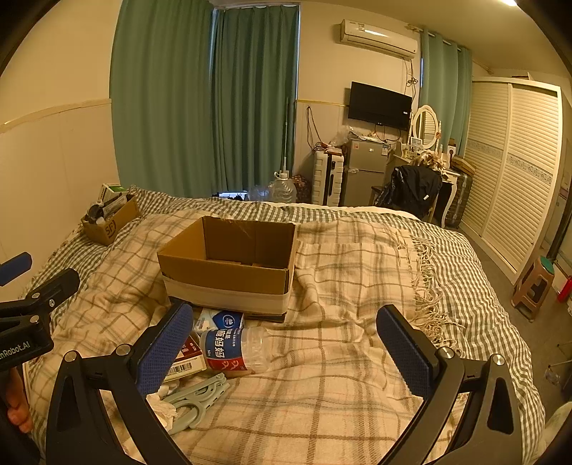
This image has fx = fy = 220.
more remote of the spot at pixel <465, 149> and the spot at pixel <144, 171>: spot at pixel <465, 149>
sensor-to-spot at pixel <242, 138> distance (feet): 7.5
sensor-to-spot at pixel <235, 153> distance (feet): 7.8
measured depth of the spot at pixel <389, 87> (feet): 5.9
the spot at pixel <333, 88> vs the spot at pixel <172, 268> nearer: spot at pixel <172, 268>
